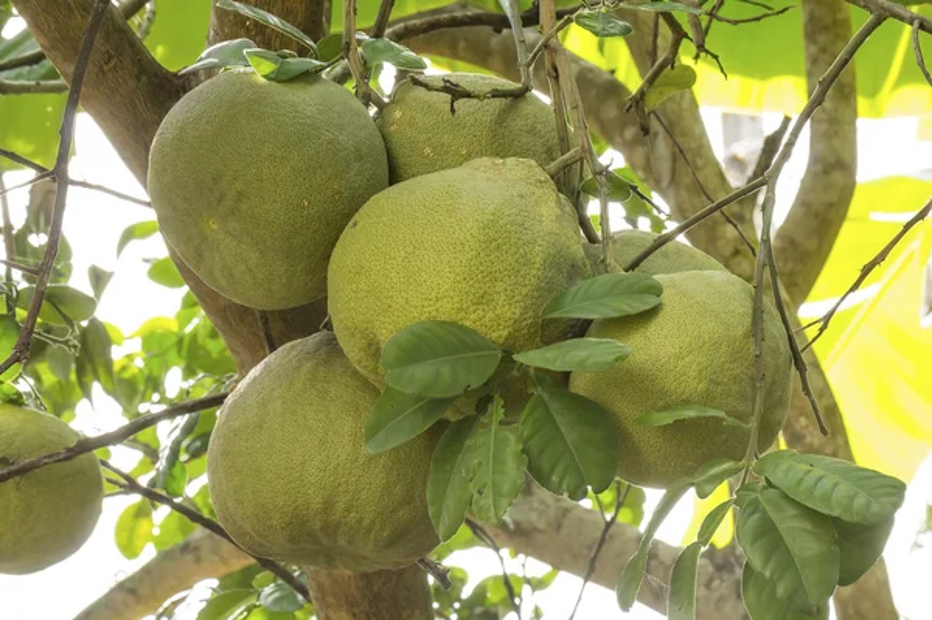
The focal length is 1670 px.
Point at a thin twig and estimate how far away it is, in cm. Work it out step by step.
Pixel: (769, 215)
Endpoints: (741, 480), (872, 14)
Size in pixels = √((872 − 741)² + (480 − 14)²) = 484 px
Real size ≈ 32.8 cm
Distance from the camera = focal length × real size / size in pixels = 1670 × 32.8 / 484 = 113.2 cm
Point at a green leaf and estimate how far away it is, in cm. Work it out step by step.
Pixel: (833, 485)
Endpoints: (755, 463), (900, 505)
Size in pixels = √((900 − 755)² + (505 − 463)²) = 151 px
Real size ≈ 8.4 cm
Distance from the camera = focal length × real size / size in pixels = 1670 × 8.4 / 151 = 92.9 cm
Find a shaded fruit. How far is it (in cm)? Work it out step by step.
Pixel: (455, 258)
Endpoints: (328, 299), (573, 221)
Size in pixels = √((573 − 328)² + (299 − 221)²) = 257 px
Real size ≈ 16.9 cm
Distance from the camera = focal length × real size / size in pixels = 1670 × 16.9 / 257 = 109.8 cm
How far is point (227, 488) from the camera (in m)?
1.211
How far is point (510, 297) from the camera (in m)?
1.076
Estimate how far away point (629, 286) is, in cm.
105.5
